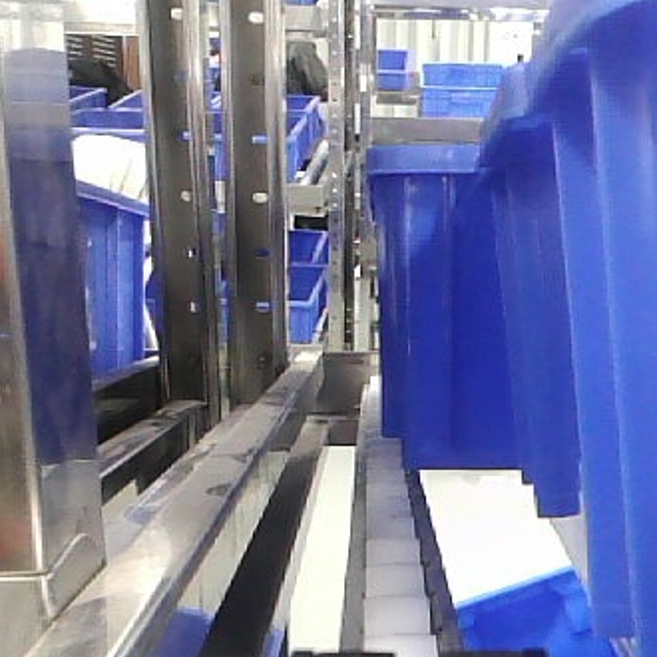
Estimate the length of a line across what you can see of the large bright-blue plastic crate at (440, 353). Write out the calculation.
True span ≈ 17.7 cm
Endpoints: (420, 147), (452, 466)
Span in pixels = √((452 - 420)² + (466 - 147)²) = 321 px
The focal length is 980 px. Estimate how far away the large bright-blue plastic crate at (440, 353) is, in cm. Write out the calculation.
Depth = focal length × true span / span in pixels = 980 × 17.7 / 321 = 54.0 cm
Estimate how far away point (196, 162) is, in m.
0.88
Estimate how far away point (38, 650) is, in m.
0.23
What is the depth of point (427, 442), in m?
0.56
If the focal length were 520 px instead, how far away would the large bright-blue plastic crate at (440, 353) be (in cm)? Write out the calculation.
Depth = focal length × true span / span in pixels = 520 × 17.7 / 321 = 28.7 cm
